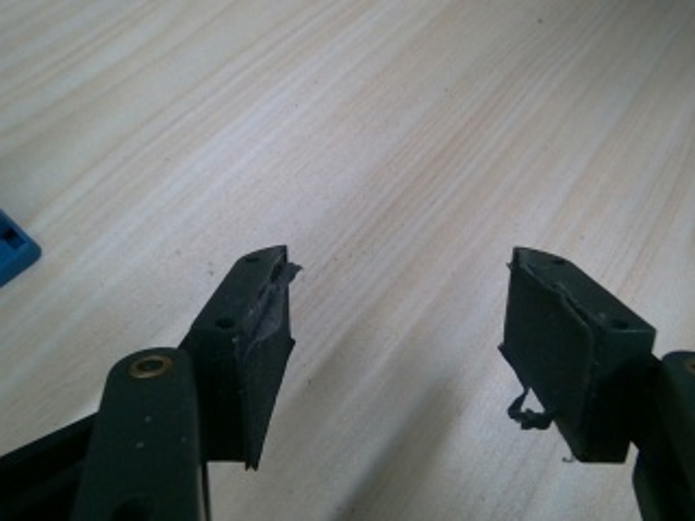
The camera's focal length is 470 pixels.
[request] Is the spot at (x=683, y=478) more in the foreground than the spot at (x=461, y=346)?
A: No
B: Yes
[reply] B
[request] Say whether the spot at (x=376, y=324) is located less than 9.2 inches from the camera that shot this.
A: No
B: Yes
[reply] B
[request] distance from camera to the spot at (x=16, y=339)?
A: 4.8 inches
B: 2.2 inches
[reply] A
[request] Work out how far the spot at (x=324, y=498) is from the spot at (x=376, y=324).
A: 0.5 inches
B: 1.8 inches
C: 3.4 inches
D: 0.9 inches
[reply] B
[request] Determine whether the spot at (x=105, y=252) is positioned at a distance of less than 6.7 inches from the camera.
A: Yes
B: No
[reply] A
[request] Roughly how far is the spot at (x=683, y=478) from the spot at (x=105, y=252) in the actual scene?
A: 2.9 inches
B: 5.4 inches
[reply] B
